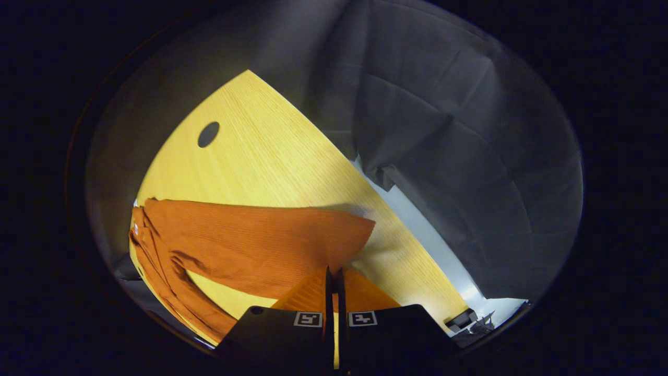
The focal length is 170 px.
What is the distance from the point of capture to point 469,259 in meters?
0.60

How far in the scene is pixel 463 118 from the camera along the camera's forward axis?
27.9cm

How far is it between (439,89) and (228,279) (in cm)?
58.4

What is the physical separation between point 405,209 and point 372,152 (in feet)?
1.25

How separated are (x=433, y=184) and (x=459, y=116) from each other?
13.01 inches

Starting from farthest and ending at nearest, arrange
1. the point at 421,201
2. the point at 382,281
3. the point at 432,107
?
the point at 421,201 > the point at 432,107 > the point at 382,281

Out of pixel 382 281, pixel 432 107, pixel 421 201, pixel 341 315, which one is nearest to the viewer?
pixel 341 315

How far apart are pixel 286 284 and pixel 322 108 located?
0.61 meters

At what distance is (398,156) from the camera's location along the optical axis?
0.60 metres

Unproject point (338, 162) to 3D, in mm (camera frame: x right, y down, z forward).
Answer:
(4, -37, 181)

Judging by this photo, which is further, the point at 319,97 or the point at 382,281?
the point at 319,97

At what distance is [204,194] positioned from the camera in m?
0.19

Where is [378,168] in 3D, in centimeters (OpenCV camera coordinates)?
(20.1, -12.5, 75.3)

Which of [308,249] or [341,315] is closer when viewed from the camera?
[341,315]

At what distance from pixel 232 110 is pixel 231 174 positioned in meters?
0.14

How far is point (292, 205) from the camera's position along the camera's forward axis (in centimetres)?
17.9

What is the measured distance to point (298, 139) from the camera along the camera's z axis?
19.0cm

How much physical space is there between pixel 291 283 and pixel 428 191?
0.62m

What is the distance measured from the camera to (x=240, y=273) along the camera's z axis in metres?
0.17

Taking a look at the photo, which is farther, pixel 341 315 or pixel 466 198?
pixel 466 198

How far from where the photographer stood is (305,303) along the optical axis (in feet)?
0.27

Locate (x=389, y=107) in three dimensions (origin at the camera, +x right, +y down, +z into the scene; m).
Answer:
(0.163, -0.290, 0.426)

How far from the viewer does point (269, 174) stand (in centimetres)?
18.7
